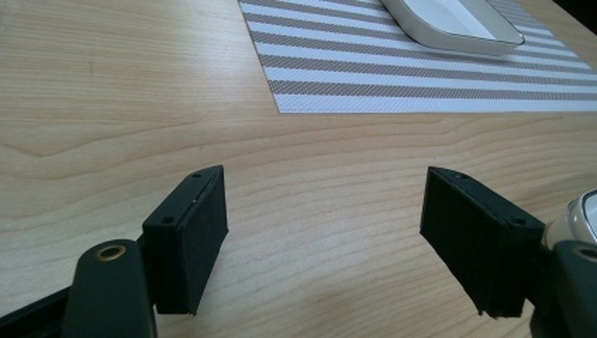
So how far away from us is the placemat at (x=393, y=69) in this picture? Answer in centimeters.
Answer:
22.9 cm
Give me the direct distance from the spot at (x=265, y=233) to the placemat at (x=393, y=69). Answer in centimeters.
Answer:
16.9 cm
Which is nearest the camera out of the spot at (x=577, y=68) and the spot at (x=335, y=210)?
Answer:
the spot at (x=335, y=210)
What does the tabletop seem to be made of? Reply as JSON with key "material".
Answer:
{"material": "wood"}
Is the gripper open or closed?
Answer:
The gripper is open.
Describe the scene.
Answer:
A dark gripper with two spread jaws is over a light wood-grain tabletop. At the top right, a white tray with a dark rim sits on a grey and white striped mat. A rounded, light-coloured object with a shiny rim is partly visible at the right edge, behind the gripper.
